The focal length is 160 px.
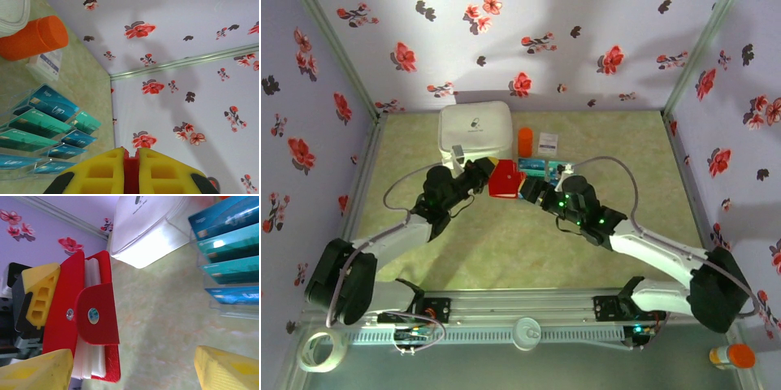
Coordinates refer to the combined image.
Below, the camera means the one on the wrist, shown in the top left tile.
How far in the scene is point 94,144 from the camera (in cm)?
54.7

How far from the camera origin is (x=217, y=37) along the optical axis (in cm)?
69.3

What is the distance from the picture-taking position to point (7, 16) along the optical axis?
192 mm

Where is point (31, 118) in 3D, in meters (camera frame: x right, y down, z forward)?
(-0.130, 0.029, 0.210)

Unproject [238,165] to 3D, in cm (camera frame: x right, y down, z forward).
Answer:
(44.5, 28.1, 64.4)

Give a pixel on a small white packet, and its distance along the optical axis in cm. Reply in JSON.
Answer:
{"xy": [44, 64], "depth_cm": 33.9}

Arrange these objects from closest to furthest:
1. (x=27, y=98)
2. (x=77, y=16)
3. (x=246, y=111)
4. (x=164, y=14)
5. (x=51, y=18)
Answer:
(x=27, y=98), (x=51, y=18), (x=77, y=16), (x=164, y=14), (x=246, y=111)

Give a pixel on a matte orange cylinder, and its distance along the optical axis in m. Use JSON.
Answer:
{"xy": [34, 38], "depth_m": 0.247}

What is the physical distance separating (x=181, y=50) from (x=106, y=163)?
76.9 centimetres

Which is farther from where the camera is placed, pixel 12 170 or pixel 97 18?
pixel 97 18

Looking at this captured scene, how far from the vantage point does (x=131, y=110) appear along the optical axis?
833 millimetres

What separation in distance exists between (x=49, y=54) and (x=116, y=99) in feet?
1.762

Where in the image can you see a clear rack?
(24, 170)

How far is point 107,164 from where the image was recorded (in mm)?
71

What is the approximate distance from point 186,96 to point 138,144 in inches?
13.18

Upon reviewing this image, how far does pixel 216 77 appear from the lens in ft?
2.549

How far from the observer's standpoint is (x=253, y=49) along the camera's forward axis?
2.476 ft

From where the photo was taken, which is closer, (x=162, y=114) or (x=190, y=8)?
(x=190, y=8)

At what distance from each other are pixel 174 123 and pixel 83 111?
22.21 inches

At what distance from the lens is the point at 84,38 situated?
603mm
